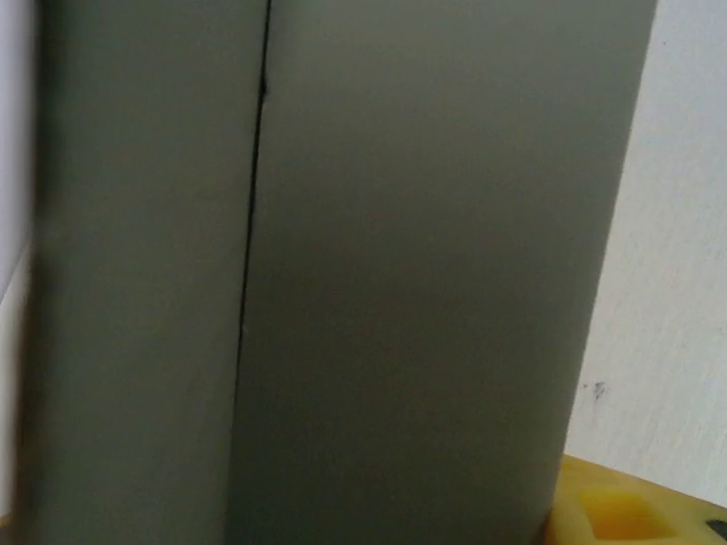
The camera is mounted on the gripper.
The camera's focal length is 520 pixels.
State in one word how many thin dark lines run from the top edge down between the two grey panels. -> One
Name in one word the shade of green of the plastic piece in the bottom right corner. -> Yellow
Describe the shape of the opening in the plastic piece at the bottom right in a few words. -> roughly square
Say the depth of point (693,3). Round it. -> 20 cm.
Let me know the depth of the spot at pixel (392,287). Round it. -> 6 cm.
